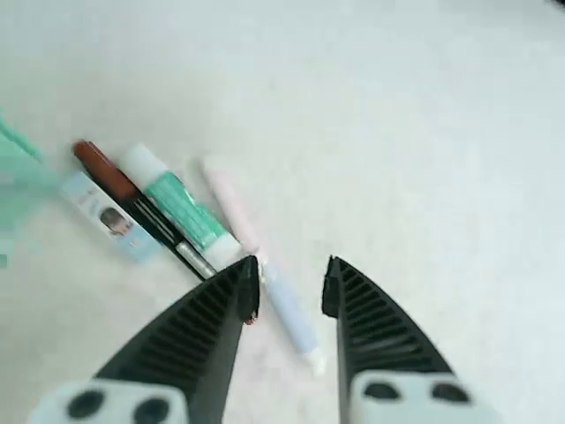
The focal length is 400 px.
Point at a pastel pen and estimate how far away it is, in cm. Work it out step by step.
Pixel: (279, 293)
Endpoints: (205, 159), (322, 372)
Apparent size = √((322 − 205)² + (372 − 159)²) = 243 px
Physical size ≈ 14.6 cm
Distance from the camera = focal length × physical size ÷ apparent size = 400 × 14.6 ÷ 243 = 24.0 cm
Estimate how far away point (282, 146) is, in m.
0.257
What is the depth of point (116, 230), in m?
0.221
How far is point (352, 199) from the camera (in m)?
0.256
